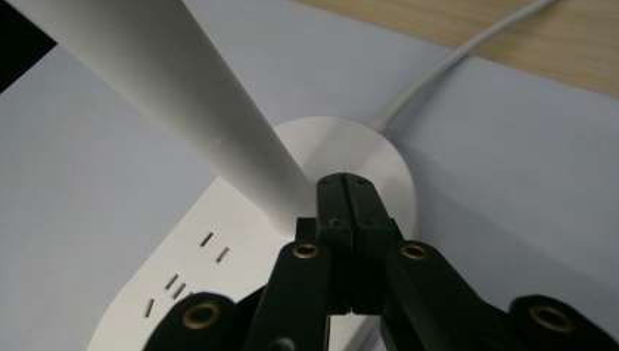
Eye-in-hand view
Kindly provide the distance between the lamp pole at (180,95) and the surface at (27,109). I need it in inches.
The lamp pole at (180,95) and the surface at (27,109) are 14.7 inches apart.

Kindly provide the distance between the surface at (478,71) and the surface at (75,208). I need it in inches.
The surface at (478,71) and the surface at (75,208) are 11.2 inches apart.

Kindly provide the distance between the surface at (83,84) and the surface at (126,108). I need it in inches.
The surface at (83,84) and the surface at (126,108) are 3.3 inches apart.

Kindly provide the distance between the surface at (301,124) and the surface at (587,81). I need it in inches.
The surface at (301,124) and the surface at (587,81) are 6.0 inches apart.

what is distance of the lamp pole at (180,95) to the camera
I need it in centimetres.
The lamp pole at (180,95) has a depth from the camera of 6.6 centimetres.

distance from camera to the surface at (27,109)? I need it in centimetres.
Looking through the camera, the surface at (27,109) is about 32.5 centimetres away.

